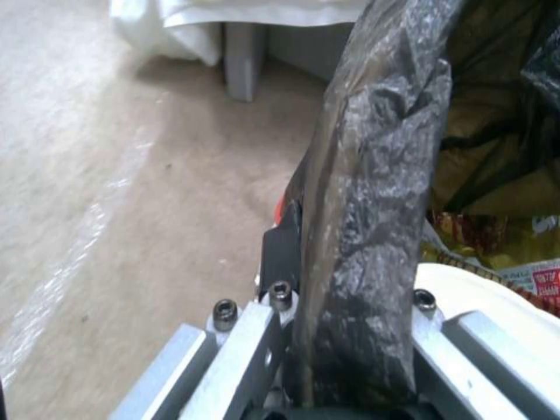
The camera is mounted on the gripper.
the spot at (172,172)/the spot at (70,310) closer to camera ... The spot at (70,310).
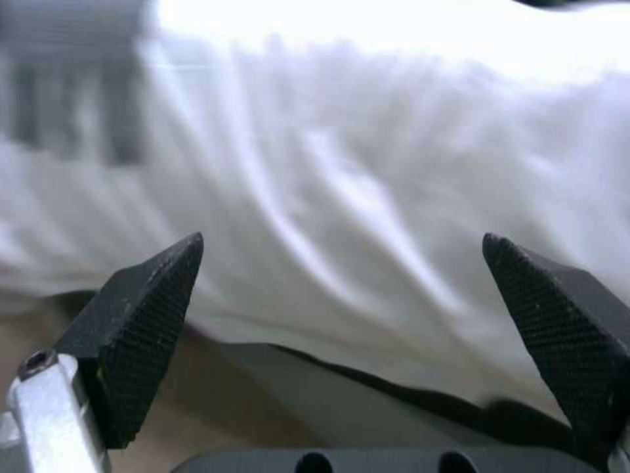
the spot at (430,435)/the spot at (241,439) closer to camera ... The spot at (430,435).
